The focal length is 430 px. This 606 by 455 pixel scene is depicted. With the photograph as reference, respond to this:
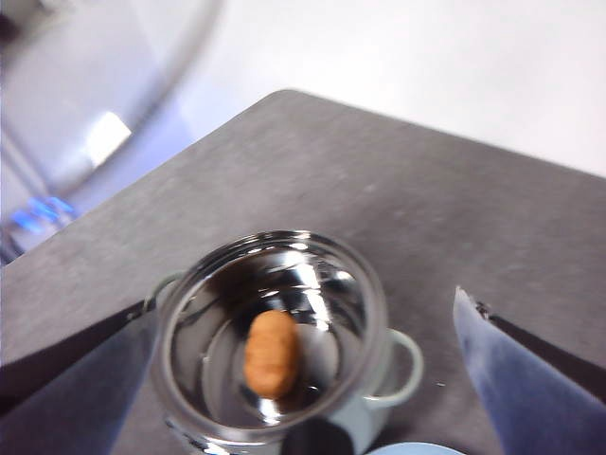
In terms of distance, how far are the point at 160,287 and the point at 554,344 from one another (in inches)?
17.87

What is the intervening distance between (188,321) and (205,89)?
101.0 cm

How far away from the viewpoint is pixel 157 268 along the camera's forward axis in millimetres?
690

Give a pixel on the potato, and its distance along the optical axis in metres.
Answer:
(271, 353), 0.430 metres

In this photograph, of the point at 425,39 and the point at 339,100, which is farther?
the point at 339,100

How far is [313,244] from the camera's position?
483 mm

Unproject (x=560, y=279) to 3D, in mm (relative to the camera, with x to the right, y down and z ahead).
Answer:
(316, 67, 544)

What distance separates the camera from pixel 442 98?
2.544 ft

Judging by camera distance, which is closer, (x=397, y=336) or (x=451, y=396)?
(x=397, y=336)

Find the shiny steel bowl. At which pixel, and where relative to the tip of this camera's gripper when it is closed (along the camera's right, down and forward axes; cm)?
[227, 312], offset (-10.1, 8.0, 38.9)

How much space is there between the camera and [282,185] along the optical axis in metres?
0.785

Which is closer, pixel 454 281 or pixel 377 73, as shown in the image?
pixel 454 281

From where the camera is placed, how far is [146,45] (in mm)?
1285

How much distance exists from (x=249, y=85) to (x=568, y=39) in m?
0.789

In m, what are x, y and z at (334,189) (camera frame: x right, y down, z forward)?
(0.042, -0.065, 0.749)

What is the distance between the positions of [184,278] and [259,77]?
0.771 metres

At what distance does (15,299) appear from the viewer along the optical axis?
700 millimetres

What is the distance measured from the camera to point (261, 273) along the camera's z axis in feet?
1.698

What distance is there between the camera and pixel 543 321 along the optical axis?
508 millimetres
